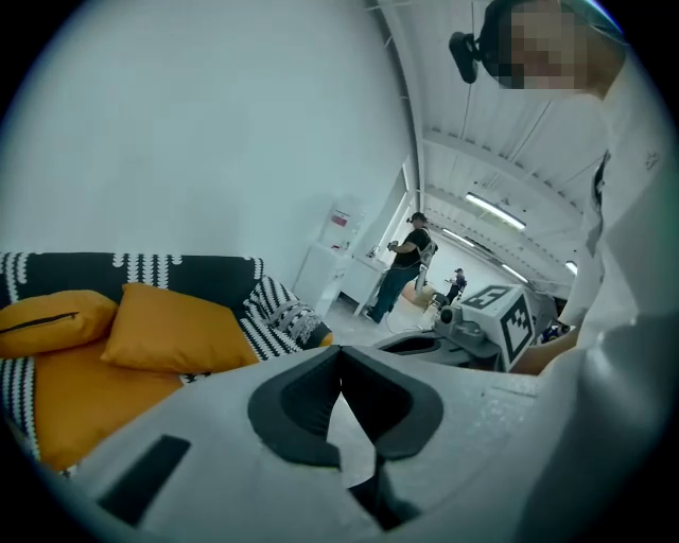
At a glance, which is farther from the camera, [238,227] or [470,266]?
[470,266]

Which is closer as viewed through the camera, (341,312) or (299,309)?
(299,309)

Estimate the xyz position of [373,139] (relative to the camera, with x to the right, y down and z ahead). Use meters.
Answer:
(0.337, -1.272, 1.304)

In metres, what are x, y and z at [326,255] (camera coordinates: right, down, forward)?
(-0.109, -0.112, 1.294)

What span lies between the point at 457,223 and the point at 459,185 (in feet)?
7.024

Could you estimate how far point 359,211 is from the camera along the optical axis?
1.228 metres

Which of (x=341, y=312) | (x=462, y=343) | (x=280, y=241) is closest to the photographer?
(x=462, y=343)

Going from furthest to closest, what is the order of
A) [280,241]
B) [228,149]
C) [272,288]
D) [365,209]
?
[365,209] > [280,241] > [272,288] > [228,149]

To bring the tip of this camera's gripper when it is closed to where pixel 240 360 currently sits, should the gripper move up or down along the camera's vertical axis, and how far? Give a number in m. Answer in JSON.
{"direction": "down", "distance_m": 0.293}

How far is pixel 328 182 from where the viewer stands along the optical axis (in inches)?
46.28

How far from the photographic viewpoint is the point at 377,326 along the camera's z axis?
2.371m

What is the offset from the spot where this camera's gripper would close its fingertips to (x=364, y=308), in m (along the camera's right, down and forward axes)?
(0.374, 0.554, 2.301)

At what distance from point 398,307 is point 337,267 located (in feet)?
9.080

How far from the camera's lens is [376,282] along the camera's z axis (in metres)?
2.201

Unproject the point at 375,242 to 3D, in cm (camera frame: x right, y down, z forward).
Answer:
(71.1, -53.3, 315.2)

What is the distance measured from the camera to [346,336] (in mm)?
1820

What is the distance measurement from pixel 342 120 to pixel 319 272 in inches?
47.12

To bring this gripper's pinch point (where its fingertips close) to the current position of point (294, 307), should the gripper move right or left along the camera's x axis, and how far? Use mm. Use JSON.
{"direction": "left", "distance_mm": 260}

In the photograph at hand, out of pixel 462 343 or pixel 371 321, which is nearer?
pixel 462 343

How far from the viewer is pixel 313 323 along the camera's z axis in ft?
2.646

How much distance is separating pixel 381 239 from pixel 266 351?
318.1cm

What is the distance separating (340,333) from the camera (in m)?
1.813

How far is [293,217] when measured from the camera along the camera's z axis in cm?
107.6

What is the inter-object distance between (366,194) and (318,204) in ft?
2.567

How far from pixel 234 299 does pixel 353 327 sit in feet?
5.178

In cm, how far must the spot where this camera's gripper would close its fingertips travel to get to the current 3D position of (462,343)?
12.4

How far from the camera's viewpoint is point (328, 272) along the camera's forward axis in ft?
4.244
